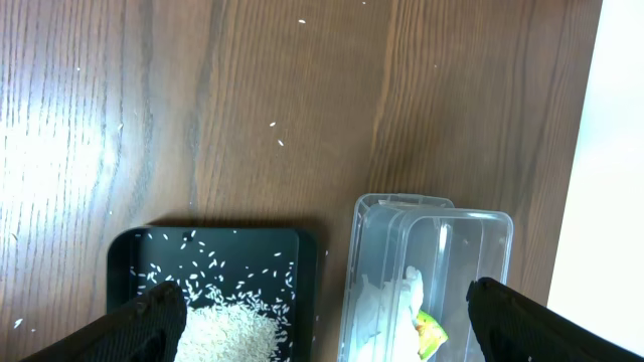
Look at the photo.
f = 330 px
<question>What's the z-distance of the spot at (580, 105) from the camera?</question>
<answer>about 505 millimeters</answer>
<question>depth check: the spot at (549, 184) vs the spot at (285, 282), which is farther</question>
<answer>the spot at (549, 184)</answer>
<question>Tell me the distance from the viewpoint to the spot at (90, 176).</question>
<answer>about 298 millimeters</answer>
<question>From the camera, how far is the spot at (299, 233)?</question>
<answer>about 366 millimeters</answer>
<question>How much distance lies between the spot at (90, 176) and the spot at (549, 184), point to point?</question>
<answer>about 597 millimeters</answer>
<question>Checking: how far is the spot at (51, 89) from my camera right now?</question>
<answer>about 282 millimeters</answer>
